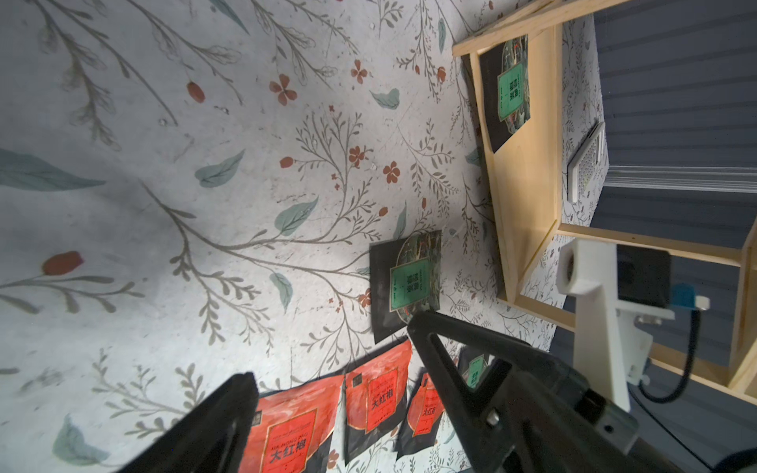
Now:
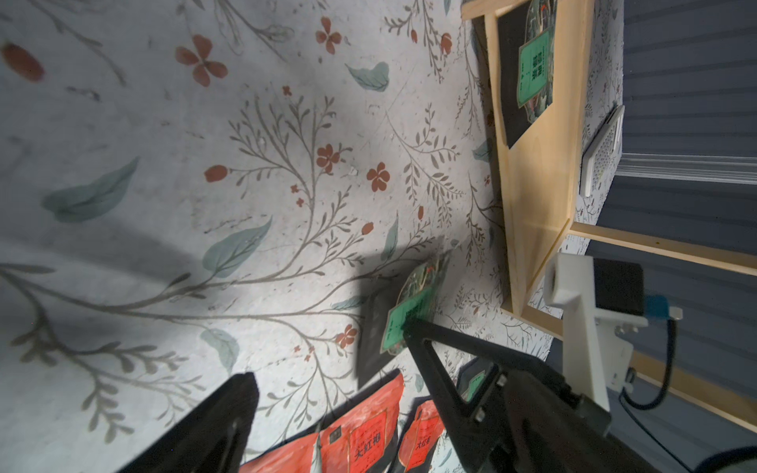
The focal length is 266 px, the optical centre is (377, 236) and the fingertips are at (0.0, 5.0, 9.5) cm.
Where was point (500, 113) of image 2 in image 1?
[485, 126]
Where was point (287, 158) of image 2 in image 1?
[330, 154]
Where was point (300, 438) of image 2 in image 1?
[331, 377]
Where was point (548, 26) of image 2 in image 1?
[521, 59]
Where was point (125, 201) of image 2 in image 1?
[235, 176]
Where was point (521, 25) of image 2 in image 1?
[498, 59]
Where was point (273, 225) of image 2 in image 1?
[319, 201]
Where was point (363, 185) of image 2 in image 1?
[380, 177]
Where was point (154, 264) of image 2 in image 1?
[247, 220]
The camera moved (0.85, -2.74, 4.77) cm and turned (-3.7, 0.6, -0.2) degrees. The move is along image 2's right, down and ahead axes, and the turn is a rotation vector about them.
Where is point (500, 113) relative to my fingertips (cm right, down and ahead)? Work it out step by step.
Same point in image 1: (485, 126)
Lens distortion: small
With the camera's turn undone = (485, 126) rotated by (3.7, -0.6, 0.2) degrees = (485, 106)
Shift in x = 485 - 500 = -15 px
Pixels from centre = 485 - 377 = 108 px
Depth = (focal length · move right - pixels from centre · move ahead) / shift = (266 · 0.85 - 108 · 4.77) / (-15) = (226.1 - 515.16) / (-15) = -289.06 / (-15) = 19.3 cm
Right of the camera ≈ 9.0 cm
Down from the camera ≈ -8.3 cm
Offset = (right, down, depth) - fingertips = (9.0, -8.3, 19.3) - (0.0, 5.0, 9.5) = (9.0, -13.3, 9.8) cm
Between the fingers? no
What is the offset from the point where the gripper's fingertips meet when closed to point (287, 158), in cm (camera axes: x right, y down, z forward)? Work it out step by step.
Same point in image 1: (330, 154)
Lens distortion: small
With the camera's turn undone = (330, 154) rotated by (3.7, -0.6, 0.2) degrees = (326, 134)
Shift in x = 326 - 287 = 39 px
Pixels from centre = 326 - 377 = -51 px
Depth = (focal length · move right - pixels from centre · move ahead) / shift = (266 · 0.85 - (-51) · 4.77) / 39 = (226.1 - (-243.27)) / 39 = 469.37 / 39 = 12.0 cm
Right of the camera ≈ -4.1 cm
Down from the camera ≈ -3.3 cm
Offset = (right, down, depth) - fingertips = (-4.1, -3.3, 12.0) - (0.0, 5.0, 9.5) = (-4.1, -8.3, 2.5) cm
Between the fingers? no
